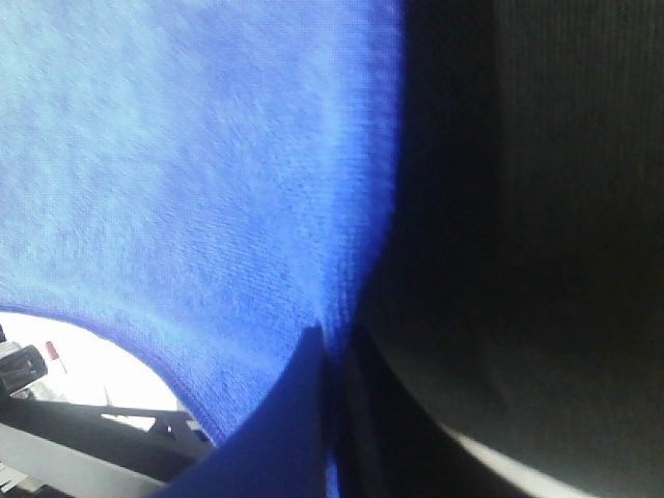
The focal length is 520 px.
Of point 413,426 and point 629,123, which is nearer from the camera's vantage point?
point 413,426

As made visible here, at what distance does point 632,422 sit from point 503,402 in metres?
0.031

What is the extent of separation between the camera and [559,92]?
0.108 meters

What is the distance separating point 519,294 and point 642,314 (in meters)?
0.026

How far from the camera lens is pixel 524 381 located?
13.9cm

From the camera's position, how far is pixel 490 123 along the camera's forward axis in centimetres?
11.8

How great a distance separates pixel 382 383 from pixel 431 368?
6.9 cm

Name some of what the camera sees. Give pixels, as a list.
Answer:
- cloth [188,176]

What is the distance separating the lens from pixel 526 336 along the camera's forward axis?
13.4 centimetres

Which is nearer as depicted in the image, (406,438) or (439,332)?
(406,438)

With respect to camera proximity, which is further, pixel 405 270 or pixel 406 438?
pixel 405 270

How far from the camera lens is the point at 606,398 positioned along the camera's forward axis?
5.04 inches

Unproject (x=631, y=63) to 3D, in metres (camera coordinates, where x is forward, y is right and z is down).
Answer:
(0.099, 0.057, -0.032)

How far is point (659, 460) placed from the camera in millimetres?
126

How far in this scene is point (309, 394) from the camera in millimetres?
86

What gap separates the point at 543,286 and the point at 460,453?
0.067 metres

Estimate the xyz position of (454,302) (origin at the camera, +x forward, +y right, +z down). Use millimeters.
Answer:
(141, 33, 19)

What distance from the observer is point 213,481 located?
6.2cm
